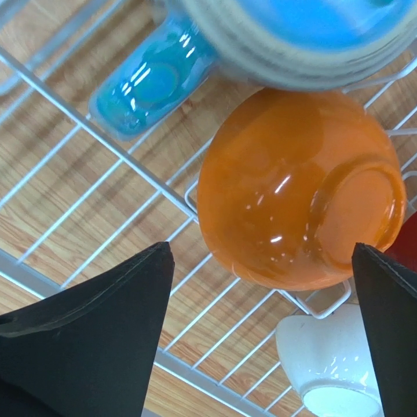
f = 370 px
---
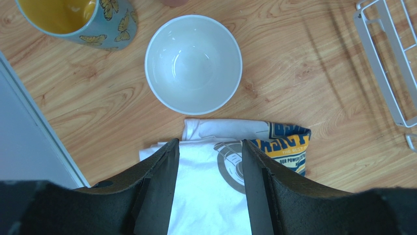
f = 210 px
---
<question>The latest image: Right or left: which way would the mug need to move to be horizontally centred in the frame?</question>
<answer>right</answer>
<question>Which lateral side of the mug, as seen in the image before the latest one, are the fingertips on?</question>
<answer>left</answer>
